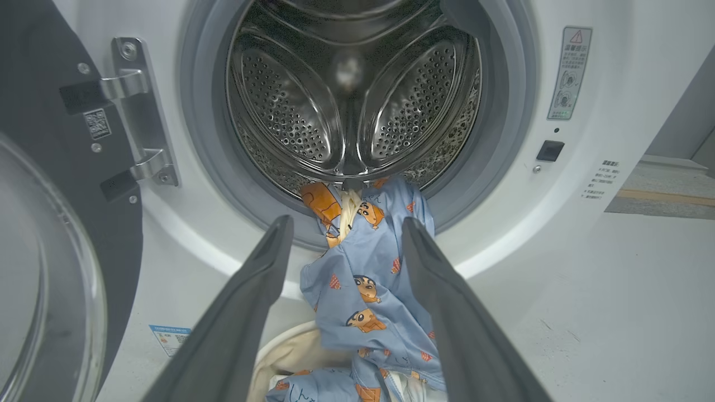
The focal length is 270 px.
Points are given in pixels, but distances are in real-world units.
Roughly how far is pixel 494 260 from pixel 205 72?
1.292 ft

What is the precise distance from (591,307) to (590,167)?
67.4cm

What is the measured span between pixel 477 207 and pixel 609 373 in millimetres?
614

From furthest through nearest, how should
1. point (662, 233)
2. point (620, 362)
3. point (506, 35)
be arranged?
point (662, 233), point (620, 362), point (506, 35)

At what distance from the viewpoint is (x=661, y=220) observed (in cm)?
110.6

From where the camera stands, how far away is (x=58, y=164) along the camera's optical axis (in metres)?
0.176

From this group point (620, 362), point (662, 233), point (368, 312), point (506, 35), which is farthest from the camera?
point (662, 233)

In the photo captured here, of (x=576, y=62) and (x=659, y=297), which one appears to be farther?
(x=659, y=297)

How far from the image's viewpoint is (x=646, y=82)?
0.233 metres

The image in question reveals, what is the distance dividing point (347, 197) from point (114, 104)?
274 millimetres

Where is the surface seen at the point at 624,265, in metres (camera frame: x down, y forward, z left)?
(0.235, 0.861, -0.880)

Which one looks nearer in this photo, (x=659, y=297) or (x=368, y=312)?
(x=368, y=312)

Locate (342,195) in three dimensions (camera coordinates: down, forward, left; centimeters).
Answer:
(0.3, 40.8, 2.1)

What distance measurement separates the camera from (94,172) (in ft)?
0.674

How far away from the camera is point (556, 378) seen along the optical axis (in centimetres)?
55.9

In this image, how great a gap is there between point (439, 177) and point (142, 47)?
13.83 inches

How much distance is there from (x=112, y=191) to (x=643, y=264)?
135.6 centimetres

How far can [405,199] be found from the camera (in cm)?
37.6

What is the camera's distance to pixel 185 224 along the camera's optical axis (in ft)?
1.100

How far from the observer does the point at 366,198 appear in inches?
15.66

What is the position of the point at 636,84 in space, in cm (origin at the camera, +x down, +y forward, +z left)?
(-9.9, 23.4, -25.3)

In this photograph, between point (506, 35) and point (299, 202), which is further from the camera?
point (299, 202)

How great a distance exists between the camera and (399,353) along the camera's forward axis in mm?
334
